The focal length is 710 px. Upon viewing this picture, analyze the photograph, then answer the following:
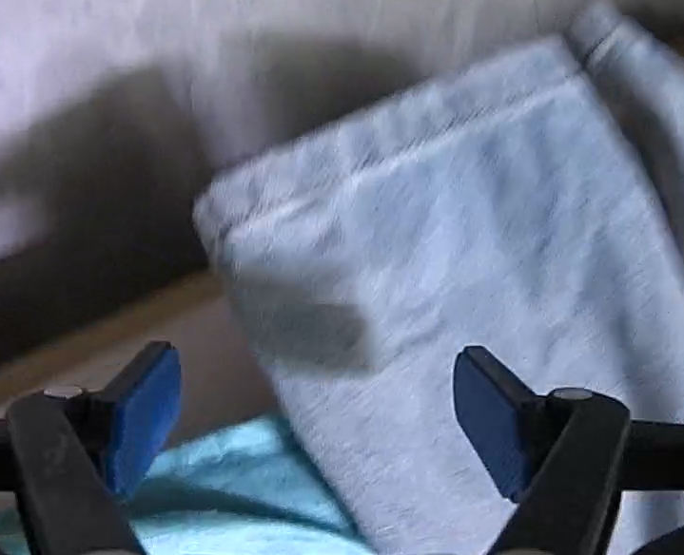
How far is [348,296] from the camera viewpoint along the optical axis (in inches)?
8.17

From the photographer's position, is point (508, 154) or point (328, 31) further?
point (328, 31)

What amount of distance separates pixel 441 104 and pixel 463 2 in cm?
54.7

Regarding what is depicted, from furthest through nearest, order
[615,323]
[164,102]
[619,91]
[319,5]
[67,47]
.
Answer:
[319,5] > [164,102] > [67,47] > [619,91] > [615,323]

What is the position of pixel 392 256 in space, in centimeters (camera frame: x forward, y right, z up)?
(20.9, 1.5, 0.6)

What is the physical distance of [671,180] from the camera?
0.265m

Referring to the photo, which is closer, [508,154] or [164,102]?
[508,154]

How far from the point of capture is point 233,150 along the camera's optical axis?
1.788 feet

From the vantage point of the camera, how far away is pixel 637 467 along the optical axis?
9.4 centimetres

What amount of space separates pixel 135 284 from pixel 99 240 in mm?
46

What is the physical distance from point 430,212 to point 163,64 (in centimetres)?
34.5

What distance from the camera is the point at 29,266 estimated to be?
1.484ft

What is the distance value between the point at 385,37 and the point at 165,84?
0.234 metres

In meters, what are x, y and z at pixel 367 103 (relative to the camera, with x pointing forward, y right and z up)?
(0.629, 0.024, 0.157)

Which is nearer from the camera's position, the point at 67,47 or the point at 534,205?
the point at 534,205

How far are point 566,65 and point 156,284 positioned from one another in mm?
381

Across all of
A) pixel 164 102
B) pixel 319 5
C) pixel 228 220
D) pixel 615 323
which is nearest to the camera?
pixel 228 220

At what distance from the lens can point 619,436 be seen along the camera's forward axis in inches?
3.60

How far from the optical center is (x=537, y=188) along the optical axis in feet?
0.703

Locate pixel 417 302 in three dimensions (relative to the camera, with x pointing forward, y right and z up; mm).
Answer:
(212, 22, -8)

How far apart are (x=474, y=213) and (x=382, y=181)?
0.099 feet

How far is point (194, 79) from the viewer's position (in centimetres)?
50.7

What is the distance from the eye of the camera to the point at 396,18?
2.076 ft
